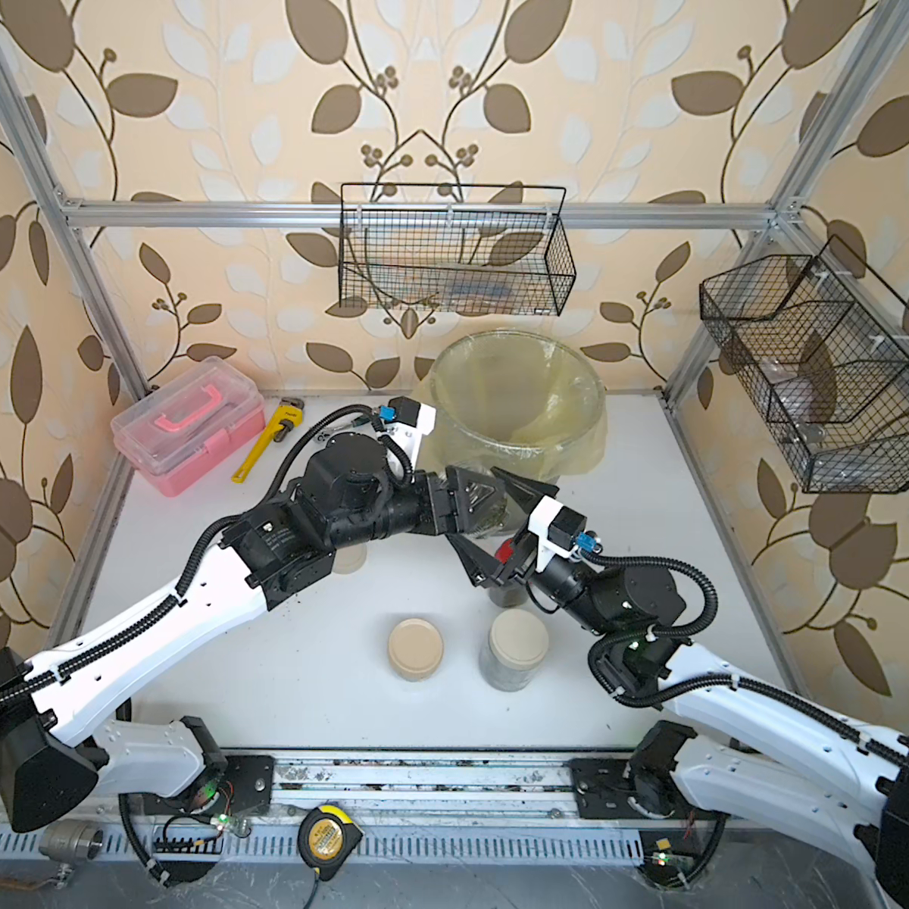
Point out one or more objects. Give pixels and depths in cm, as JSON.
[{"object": "aluminium frame", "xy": [401, 809], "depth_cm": 75.2}, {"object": "beige lid short jar", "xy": [416, 650], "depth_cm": 81.1}, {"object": "pink plastic toolbox", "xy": [176, 435], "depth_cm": 101.4}, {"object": "metal pipe fitting", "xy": [68, 842], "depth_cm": 68.2}, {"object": "beige lid tall jar", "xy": [517, 639], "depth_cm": 76.0}, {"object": "yellow black tape measure", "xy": [326, 835], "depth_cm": 69.6}]
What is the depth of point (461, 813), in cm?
75.0
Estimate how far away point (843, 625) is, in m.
0.824
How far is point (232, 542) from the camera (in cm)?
49.5
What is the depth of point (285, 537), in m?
0.499
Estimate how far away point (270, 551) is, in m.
0.491
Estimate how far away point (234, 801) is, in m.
0.748
